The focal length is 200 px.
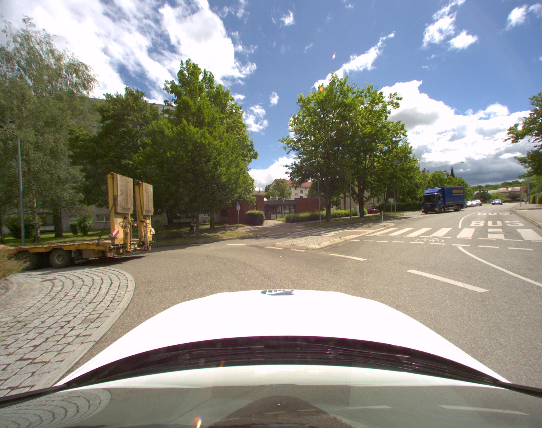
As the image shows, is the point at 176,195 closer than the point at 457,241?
No

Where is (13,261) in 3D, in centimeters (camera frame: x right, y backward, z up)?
(-535, -415, -99)

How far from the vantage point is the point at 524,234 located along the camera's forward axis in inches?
349

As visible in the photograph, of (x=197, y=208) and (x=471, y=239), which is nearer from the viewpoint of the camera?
(x=471, y=239)

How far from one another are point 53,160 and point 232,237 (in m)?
18.0

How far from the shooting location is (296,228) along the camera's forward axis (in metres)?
20.1

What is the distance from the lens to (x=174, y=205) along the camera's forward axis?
1474 centimetres

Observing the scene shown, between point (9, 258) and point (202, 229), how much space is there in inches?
806

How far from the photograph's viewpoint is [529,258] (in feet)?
17.8

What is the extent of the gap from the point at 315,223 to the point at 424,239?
14.3 meters

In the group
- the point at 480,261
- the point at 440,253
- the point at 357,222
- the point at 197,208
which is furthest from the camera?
the point at 357,222

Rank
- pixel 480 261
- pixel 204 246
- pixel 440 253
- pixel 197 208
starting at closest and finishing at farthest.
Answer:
pixel 480 261 < pixel 440 253 < pixel 204 246 < pixel 197 208

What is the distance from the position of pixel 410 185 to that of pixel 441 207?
849 inches

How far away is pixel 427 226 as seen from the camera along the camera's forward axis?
46.9ft

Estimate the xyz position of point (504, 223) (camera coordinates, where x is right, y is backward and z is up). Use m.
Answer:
(14.80, -13.09, -0.65)

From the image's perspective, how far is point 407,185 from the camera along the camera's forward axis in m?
48.6

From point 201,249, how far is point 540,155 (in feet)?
141

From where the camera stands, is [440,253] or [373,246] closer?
[440,253]

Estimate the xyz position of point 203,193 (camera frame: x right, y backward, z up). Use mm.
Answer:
(-5658, -16058, 1492)

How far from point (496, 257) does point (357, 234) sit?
7.16 meters

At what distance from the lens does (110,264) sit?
26.7 ft

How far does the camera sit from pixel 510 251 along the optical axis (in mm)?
6247

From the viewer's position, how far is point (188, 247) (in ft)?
40.4
